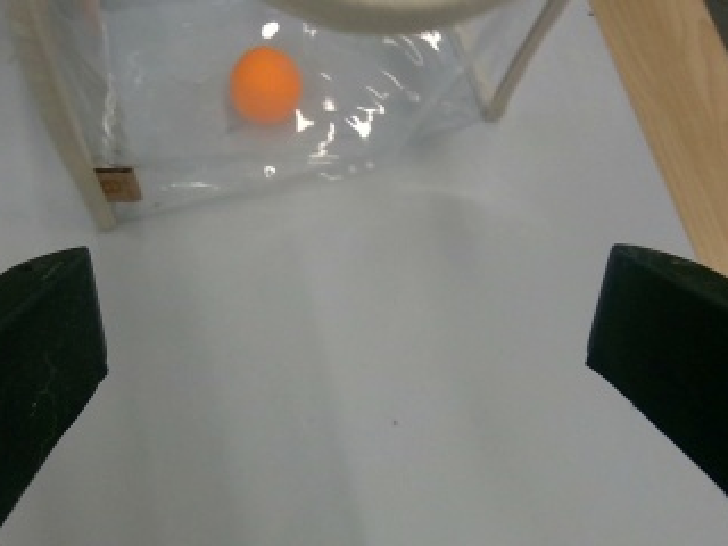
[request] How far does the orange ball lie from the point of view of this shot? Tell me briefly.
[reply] The camera is separated from the orange ball by 11.7 inches.
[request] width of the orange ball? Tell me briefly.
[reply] The orange ball is roughly 1.7 inches across.
